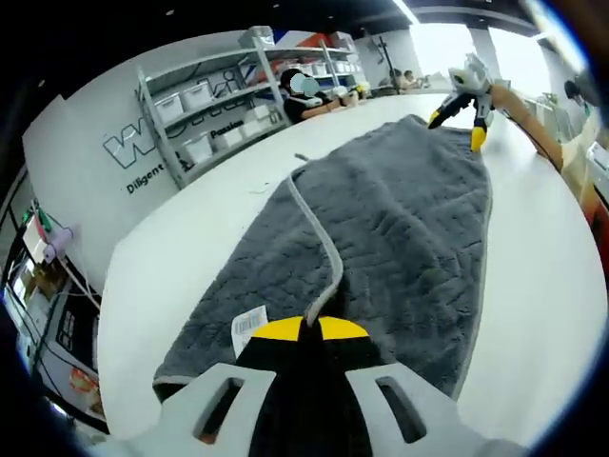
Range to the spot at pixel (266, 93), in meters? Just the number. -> 2.631
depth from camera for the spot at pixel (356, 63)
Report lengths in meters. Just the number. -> 3.737
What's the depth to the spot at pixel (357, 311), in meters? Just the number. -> 0.129
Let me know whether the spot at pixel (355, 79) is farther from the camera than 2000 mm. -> yes
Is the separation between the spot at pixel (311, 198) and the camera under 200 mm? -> no
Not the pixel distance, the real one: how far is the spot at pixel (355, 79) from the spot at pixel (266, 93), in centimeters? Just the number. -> 271.8
